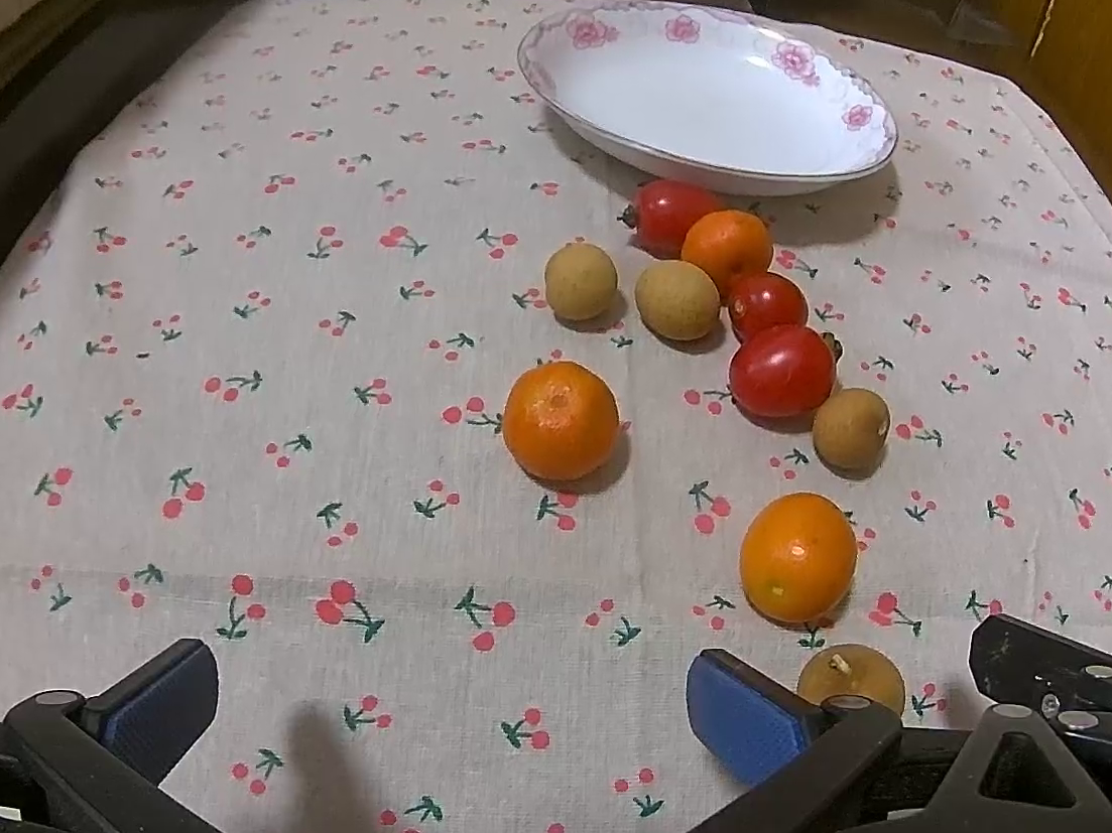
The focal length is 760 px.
Toward the tan fruit at x=849, y=667, the orange at x=563, y=426 must move in the image in this vertical direction: down.
direction to move the cherry-print cloth at x=216, y=408 to reach the tan fruit at x=849, y=667, left or right: right
Toward the orange at x=563, y=426, the white flowered plate at x=703, y=95 must move in the image in this vertical direction: down.
In camera directions, the white flowered plate at x=703, y=95 must be moved to the cherry-print cloth at x=216, y=408 by 20.7 cm left, 17.7 cm down and 10.2 cm back.
toward the white flowered plate at x=703, y=95, the camera-relative depth direction for the tan fruit at x=849, y=667: farther
Carrying the cherry-print cloth at x=216, y=408 to the orange at x=563, y=426 means a horizontal move to the right in the frame.
Compared with the white flowered plate at x=703, y=95, the orange at x=563, y=426 is, in distance from the camera, closer.
